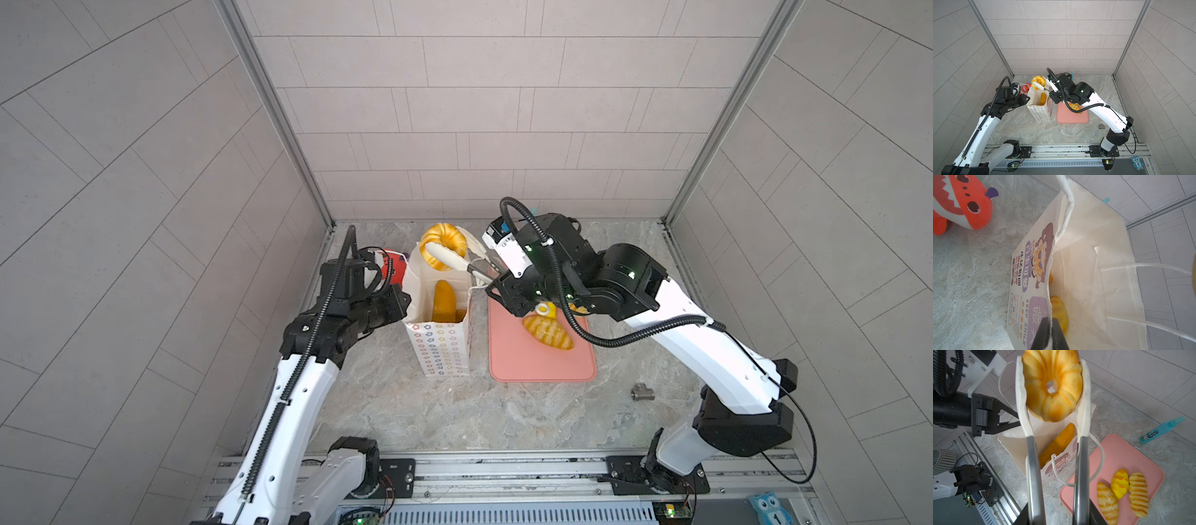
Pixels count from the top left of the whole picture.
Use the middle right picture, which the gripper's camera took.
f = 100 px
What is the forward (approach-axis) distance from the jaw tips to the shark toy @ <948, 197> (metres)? 0.178
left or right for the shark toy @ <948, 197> left
